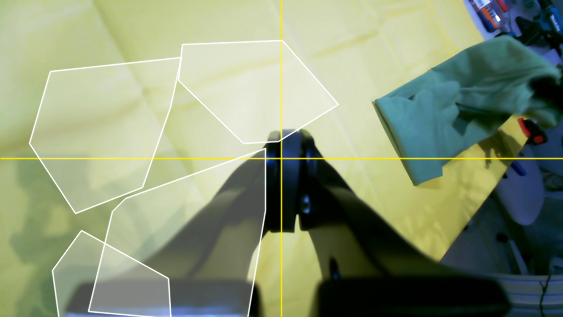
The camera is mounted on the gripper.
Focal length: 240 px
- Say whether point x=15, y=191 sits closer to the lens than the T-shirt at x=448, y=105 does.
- Yes
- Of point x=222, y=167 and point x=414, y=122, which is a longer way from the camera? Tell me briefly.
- For point x=222, y=167 versus point x=414, y=122, the deeper object is point x=414, y=122.
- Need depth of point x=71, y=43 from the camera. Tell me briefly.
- In camera coordinates, point x=71, y=43 has a depth of 22 centimetres.
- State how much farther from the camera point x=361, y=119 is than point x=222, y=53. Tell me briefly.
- The difference in camera distance, point x=361, y=119 minus point x=222, y=53, is 9 centimetres.
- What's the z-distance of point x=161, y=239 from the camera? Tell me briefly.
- Looking through the camera, point x=161, y=239 is about 22 centimetres away.
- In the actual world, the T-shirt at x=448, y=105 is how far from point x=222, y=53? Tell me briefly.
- Going straight from the T-shirt at x=448, y=105 to point x=222, y=53 covers 43 centimetres.
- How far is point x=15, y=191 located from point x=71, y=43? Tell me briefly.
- A straight line from point x=15, y=191 to point x=71, y=43 would be 14 centimetres long.
